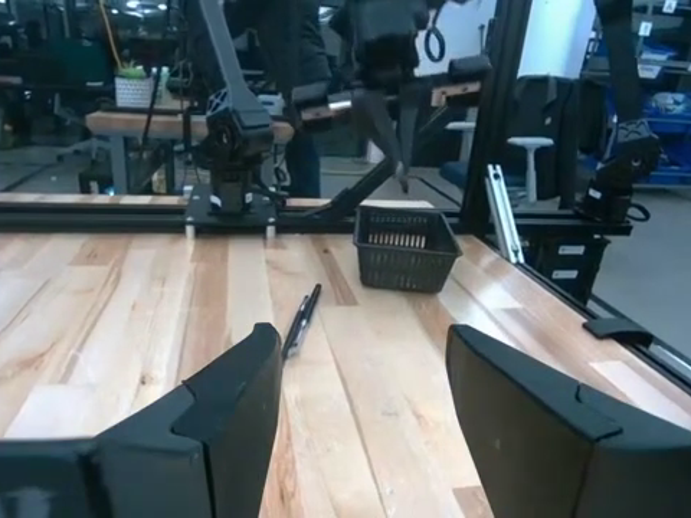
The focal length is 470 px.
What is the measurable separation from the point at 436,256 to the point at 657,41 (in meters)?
4.819

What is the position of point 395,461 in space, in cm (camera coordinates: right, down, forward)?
(3.1, 12.6, 28.9)

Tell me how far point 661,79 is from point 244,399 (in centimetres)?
536.0

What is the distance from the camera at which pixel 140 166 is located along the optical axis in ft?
6.883

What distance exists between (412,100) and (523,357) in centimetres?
37.5

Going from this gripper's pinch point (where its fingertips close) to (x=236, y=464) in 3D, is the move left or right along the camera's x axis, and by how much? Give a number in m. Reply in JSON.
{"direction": "left", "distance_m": 0.022}

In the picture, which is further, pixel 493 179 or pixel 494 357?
pixel 493 179

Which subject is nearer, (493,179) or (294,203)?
(493,179)

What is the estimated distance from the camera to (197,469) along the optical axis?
5.2 cm

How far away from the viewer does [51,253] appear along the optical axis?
0.531m

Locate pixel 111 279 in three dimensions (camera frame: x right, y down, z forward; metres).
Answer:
(-0.249, 0.022, 0.485)

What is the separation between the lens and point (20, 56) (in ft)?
10.386

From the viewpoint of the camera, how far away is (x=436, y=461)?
0.292m

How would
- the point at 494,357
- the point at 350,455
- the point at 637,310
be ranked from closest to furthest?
the point at 494,357
the point at 350,455
the point at 637,310

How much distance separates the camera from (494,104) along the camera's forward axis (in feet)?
2.128

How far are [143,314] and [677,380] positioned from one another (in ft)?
1.542

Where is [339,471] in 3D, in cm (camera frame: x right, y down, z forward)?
(-0.4, 12.7, 27.7)

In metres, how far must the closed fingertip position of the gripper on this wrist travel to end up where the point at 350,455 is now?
0.206

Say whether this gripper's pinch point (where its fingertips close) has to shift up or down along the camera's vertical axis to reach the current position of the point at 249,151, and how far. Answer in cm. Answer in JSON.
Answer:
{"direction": "up", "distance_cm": 15.8}

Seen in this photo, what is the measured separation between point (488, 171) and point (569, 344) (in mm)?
312

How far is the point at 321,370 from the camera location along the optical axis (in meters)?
0.370

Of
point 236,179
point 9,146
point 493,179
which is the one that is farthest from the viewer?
point 9,146

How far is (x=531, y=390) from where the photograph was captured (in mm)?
73

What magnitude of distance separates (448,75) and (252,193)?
0.328 m

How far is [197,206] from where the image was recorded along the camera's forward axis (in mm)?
656

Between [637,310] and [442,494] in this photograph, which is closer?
[442,494]

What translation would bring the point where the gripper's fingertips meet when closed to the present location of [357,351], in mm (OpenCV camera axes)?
(4, 59, 289)
